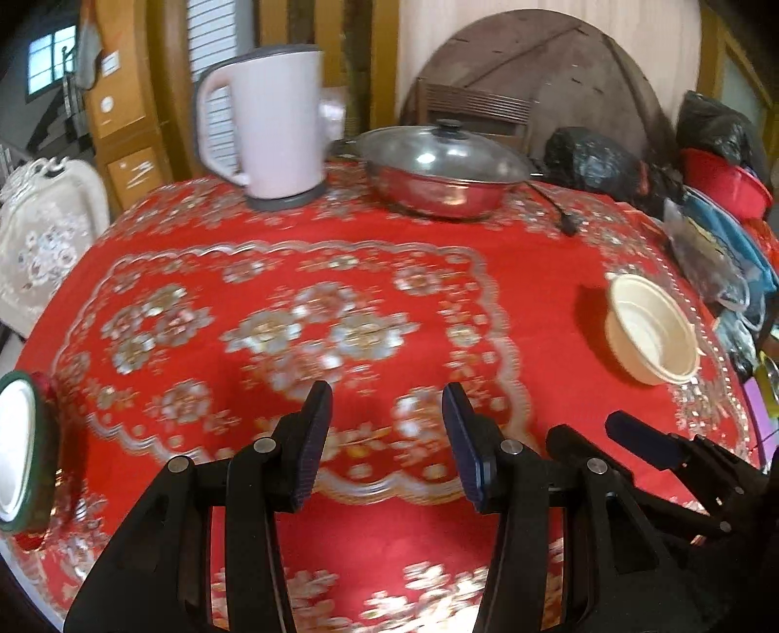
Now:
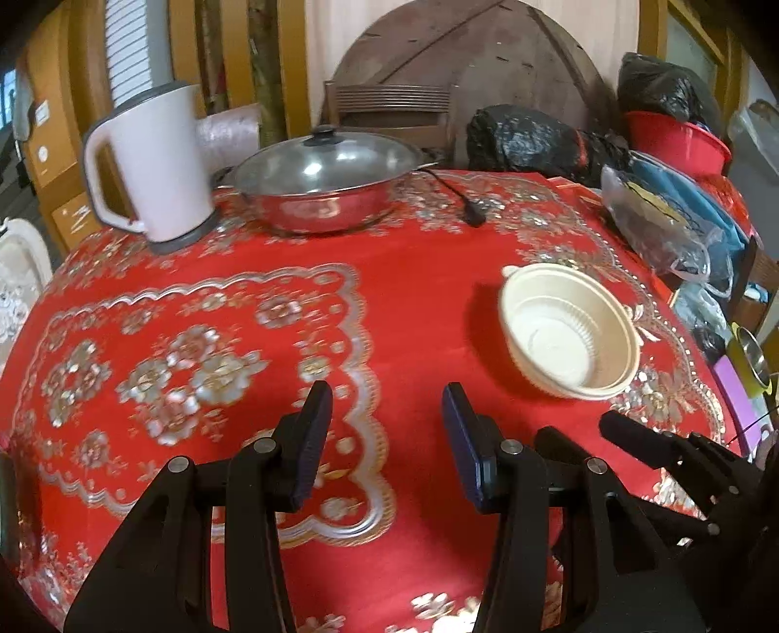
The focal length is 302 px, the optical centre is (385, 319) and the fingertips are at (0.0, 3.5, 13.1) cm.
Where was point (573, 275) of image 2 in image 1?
[654, 290]
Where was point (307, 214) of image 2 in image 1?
[433, 197]
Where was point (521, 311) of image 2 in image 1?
[622, 310]
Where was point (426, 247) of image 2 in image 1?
[533, 247]
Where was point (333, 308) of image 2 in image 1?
[469, 286]
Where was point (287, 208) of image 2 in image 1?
[415, 187]
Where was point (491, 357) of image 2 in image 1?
[597, 346]
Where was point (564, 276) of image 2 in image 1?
[647, 289]
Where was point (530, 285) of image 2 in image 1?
[625, 291]
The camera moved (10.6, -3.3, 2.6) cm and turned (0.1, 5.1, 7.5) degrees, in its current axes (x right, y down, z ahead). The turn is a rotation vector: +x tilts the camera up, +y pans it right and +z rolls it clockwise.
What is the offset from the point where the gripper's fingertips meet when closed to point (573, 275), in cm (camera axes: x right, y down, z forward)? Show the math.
Same point in image 1: (654, 290)
Lens distortion: too large to triangulate
Depth by eye ≈ 26.1 cm
Right of the camera ≈ 19.1 cm
Down from the camera ≈ -4.4 cm
Offset = (right, down, depth) - fingertips = (19.1, -4.4, 26.1) - (0.0, 3.5, 13.1) = (19.1, -7.9, 13.0) cm
Between the fingers? no
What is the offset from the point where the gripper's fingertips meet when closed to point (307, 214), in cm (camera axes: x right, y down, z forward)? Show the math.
Same point in image 1: (433, 197)
Lens distortion: too large to triangulate
Depth by eye ≈ 32.2 cm
Right of the camera ≈ -8.9 cm
Down from the camera ≈ -11.9 cm
Offset = (right, down, depth) - fingertips = (-8.9, -11.9, 32.2) - (0.0, 3.5, 13.1) = (-8.9, -15.4, 19.1) cm
Between the fingers? no
